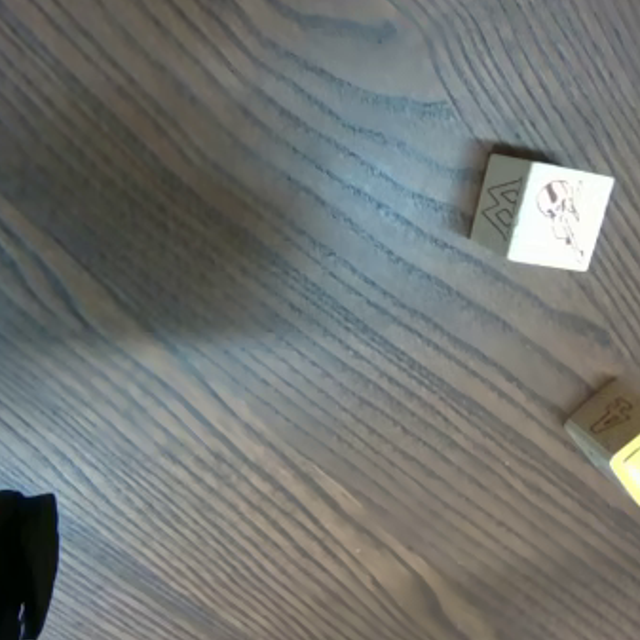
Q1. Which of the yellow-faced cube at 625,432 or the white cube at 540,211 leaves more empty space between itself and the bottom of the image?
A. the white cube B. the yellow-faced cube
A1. A. the white cube

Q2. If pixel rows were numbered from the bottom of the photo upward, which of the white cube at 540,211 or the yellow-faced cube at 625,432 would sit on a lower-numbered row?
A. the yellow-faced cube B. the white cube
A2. A. the yellow-faced cube

